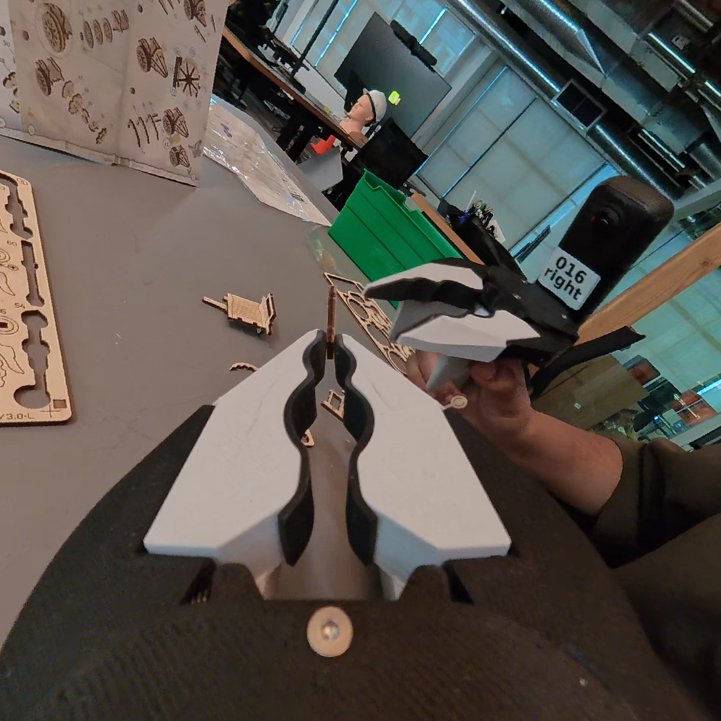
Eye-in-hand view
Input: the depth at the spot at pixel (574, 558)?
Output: Its depth is about 6.4 centimeters.
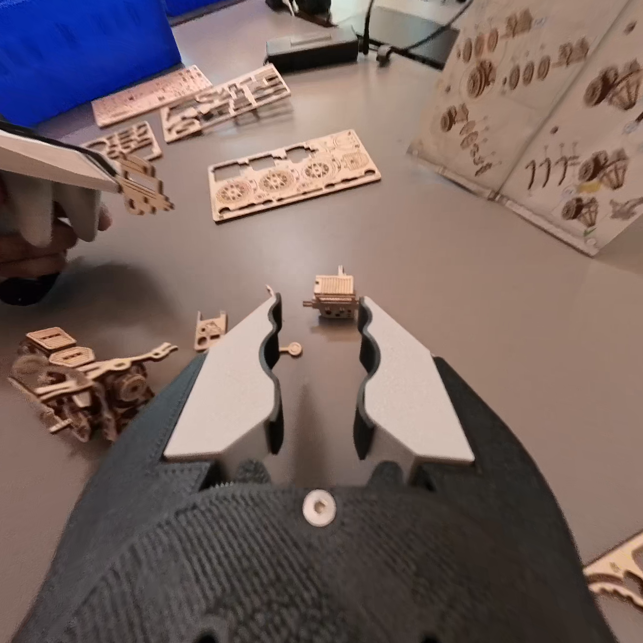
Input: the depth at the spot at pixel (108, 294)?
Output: Its depth is about 22.6 centimeters.
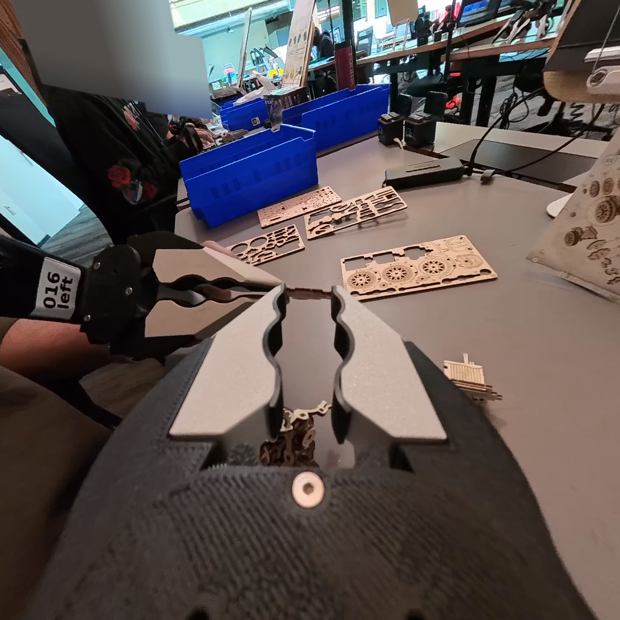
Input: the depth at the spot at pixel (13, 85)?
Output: Its depth is about 113.1 centimeters.
